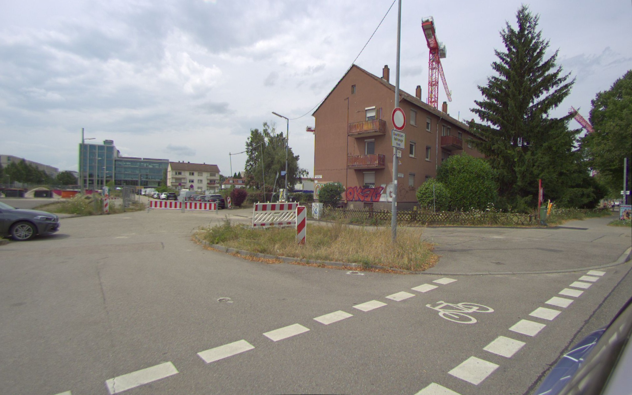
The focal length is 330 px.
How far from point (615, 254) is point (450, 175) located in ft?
65.7

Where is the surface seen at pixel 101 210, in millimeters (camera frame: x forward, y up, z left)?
(24343, -1202, 15667)

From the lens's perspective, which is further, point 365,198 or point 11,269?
point 365,198

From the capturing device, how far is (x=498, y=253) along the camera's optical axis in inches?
331

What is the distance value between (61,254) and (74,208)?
19517mm

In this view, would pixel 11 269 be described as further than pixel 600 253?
No

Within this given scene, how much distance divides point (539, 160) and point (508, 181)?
2.96m

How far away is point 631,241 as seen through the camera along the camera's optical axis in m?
10.5

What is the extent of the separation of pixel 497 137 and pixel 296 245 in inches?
1112

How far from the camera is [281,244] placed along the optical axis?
826cm

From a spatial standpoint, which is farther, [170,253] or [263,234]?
[263,234]

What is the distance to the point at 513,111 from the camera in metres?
27.8

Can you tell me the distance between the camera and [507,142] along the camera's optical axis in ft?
98.5

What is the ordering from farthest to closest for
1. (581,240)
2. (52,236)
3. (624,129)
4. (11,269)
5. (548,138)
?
1. (624,129)
2. (548,138)
3. (52,236)
4. (581,240)
5. (11,269)

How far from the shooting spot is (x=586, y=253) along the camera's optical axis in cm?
843

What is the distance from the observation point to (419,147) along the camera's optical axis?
29699mm

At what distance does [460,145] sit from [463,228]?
2257 centimetres

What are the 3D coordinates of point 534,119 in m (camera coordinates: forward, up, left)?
(29.12, 6.33, -19.87)

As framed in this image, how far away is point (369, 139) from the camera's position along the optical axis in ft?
94.7

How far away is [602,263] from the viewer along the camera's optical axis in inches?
298

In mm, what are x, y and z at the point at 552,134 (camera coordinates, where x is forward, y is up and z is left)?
(28413, 4946, -20912)

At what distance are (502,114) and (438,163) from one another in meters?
6.81

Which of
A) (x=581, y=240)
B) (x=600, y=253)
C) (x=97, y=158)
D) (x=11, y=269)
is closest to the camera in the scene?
(x=11, y=269)
